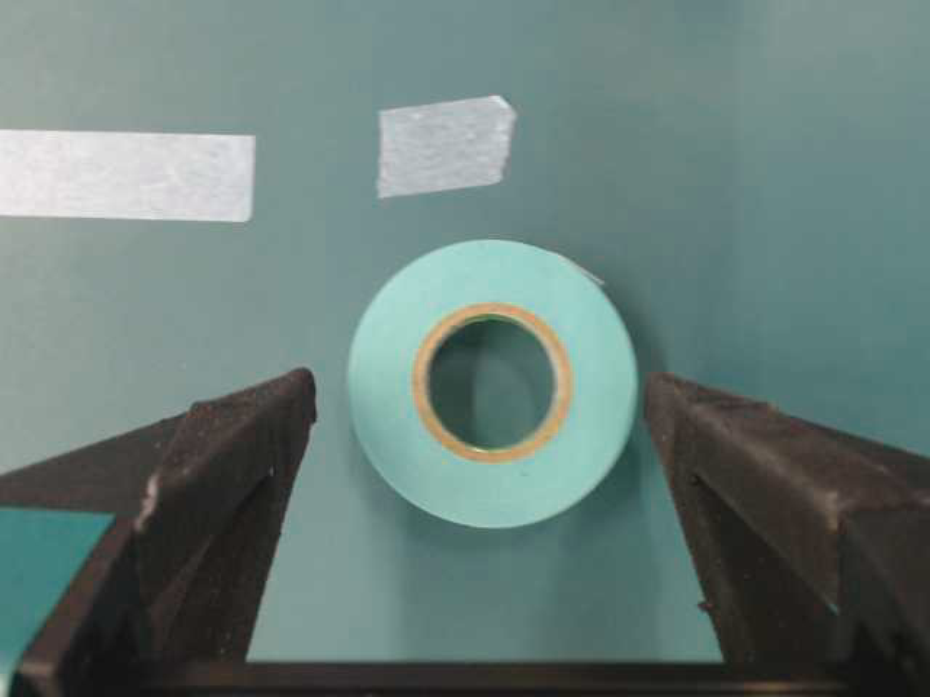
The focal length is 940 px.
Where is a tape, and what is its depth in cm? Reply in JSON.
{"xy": [462, 283], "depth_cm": 17.6}
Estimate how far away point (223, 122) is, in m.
0.191
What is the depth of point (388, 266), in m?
0.188
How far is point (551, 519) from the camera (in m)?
0.185
